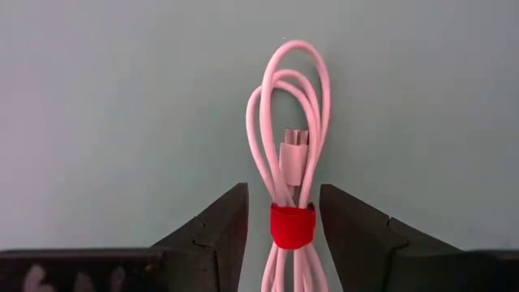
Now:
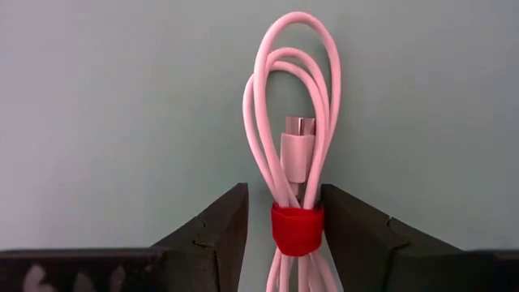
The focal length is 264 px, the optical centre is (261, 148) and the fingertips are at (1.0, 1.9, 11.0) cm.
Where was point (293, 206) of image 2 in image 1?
[290, 205]
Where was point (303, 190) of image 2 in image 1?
[298, 192]
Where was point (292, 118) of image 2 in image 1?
[290, 131]
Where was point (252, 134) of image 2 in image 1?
[254, 142]
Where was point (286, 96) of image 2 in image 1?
[283, 109]
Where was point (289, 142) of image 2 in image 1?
[287, 150]
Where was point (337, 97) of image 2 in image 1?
[328, 111]
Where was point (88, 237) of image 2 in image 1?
[94, 235]
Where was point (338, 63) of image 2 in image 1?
[329, 85]
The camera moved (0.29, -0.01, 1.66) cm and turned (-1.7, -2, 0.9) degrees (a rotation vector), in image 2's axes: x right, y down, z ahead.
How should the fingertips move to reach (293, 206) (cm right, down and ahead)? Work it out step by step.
Match in image 1: (290, 205)
Lens distortion: small
With the camera's turn undone = (290, 205) rotated by (1.7, 2, -0.9) degrees = (300, 197)
Shift in y = 197 - 206 = -9 px, too small to triangulate
Depth by eye ≈ 9.9 cm
Right of the camera = (x - centre x) × depth / focal length = (293 - 261) × 9.9 / 264 = 1.2 cm
Down from the camera = (y - centre y) × depth / focal length = (206 - 148) × 9.9 / 264 = 2.2 cm
Offset = (right, down, depth) - fingertips = (1.2, 2.2, 9.9) - (1.0, 1.9, 11.0) = (0.2, 0.3, -1.1) cm
If I closed now, would that point be between the fingertips? yes
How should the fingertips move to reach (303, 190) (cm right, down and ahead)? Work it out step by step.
Match in image 1: (298, 192)
Lens distortion: small
With the camera's turn undone = (298, 192) rotated by (1.7, 2, -0.9) degrees = (308, 184)
Shift in y = 184 - 190 = -6 px, too small to triangulate
Depth by eye ≈ 10.7 cm
Right of the camera = (x - centre x) × depth / focal length = (303 - 261) × 10.7 / 264 = 1.7 cm
Down from the camera = (y - centre y) × depth / focal length = (190 - 148) × 10.7 / 264 = 1.7 cm
Offset = (right, down, depth) - fingertips = (1.7, 1.7, 10.7) - (1.0, 1.9, 11.0) = (0.7, -0.2, -0.3) cm
If I closed now, would that point be between the fingertips? yes
